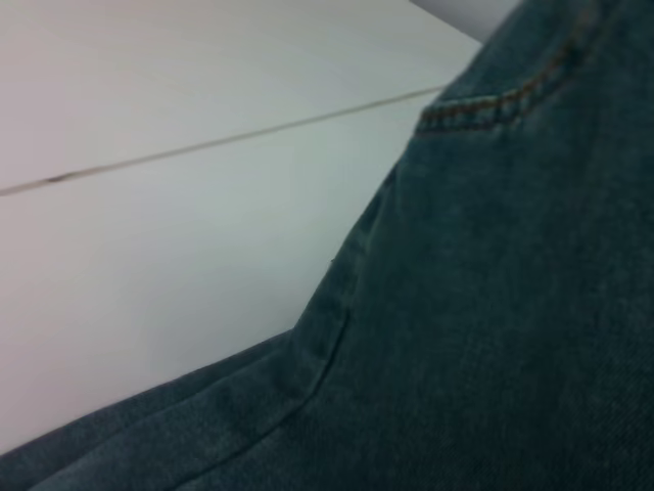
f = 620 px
(1) The point at x=98, y=260 is how far from the camera? Round it. Use a full sentence.
Solution: By my estimate, the point at x=98, y=260 is 11 inches from the camera.
(2) Now find how far the point at x=171, y=191 is from the point at x=71, y=402. Round it. Use a full sentence.
Solution: The actual distance between the point at x=71, y=402 and the point at x=171, y=191 is close to 5 inches.
(3) Camera-to-point at x=171, y=191 range? Round it. Use a full sentence.
Solution: The point at x=171, y=191 is at a depth of 13 inches.
(4) depth from camera for the point at x=288, y=303
Round it. Use a full sentence.
Solution: The point at x=288, y=303 is at a depth of 11 inches.
(5) So how far away from us is the point at x=82, y=158 in this picture? Round it. Use a full sentence.
Solution: From the lens, the point at x=82, y=158 is about 13 inches away.
(6) From the camera, how far is the point at x=157, y=349? Round it. Use a full sentence.
Solution: Along the camera's viewing axis, the point at x=157, y=349 is 10 inches out.
(7) How far is the point at x=71, y=402 from me, looking through this camera? Round it. Use a full sentence.
Solution: The z-distance from the camera to the point at x=71, y=402 is 9 inches.
